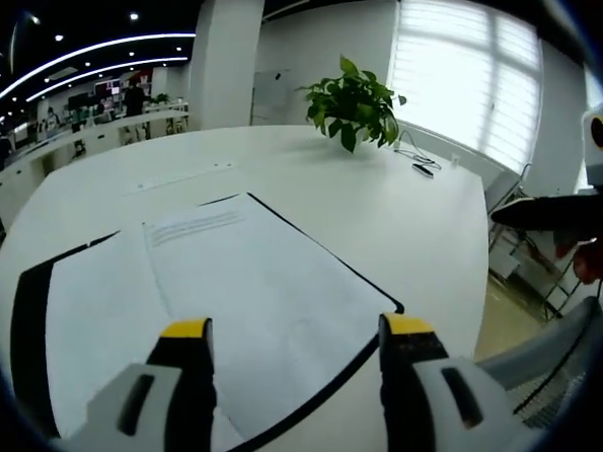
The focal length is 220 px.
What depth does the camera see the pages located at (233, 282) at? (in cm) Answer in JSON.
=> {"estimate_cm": 20.0}
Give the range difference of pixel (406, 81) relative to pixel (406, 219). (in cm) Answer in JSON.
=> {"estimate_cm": 134.3}
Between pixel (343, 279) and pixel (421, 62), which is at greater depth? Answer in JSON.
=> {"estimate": "pixel (421, 62)"}
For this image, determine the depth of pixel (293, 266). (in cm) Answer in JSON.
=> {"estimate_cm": 23.2}
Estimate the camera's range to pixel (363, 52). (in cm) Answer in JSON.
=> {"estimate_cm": 189.1}
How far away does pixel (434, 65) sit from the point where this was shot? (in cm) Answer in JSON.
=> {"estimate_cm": 142.0}
